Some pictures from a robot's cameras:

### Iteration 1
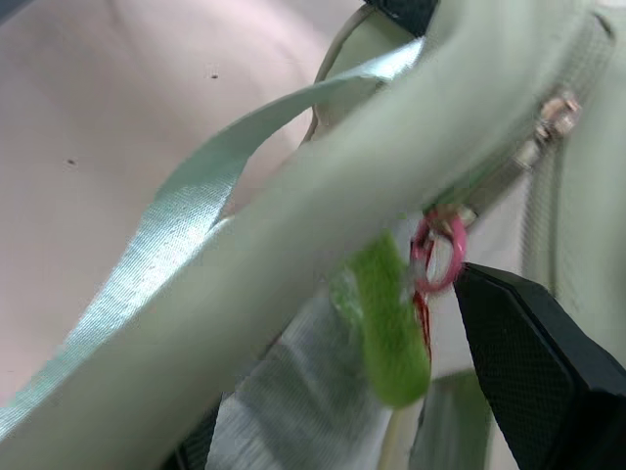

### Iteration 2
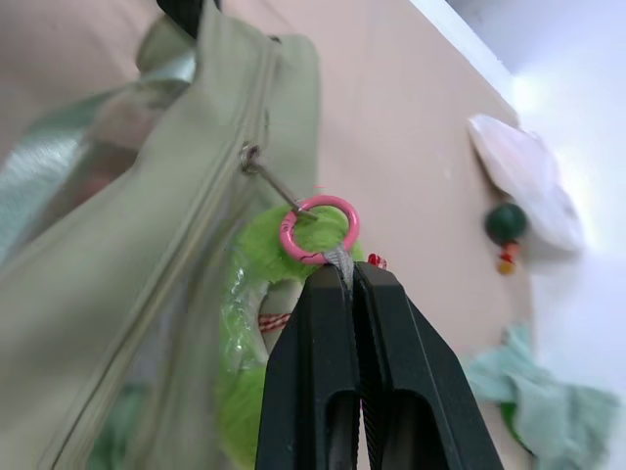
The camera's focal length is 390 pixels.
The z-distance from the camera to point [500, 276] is 0.570 m.
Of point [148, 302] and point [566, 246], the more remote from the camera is point [566, 246].
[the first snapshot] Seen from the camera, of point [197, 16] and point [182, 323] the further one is point [197, 16].
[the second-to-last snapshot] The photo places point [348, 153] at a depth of 0.071 m.
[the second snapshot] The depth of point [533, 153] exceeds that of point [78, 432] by 0.523 m.
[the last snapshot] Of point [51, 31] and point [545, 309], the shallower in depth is point [51, 31].
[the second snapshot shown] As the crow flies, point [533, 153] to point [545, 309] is 0.247 m.
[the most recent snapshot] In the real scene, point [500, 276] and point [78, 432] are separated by 0.587 m, point to point.
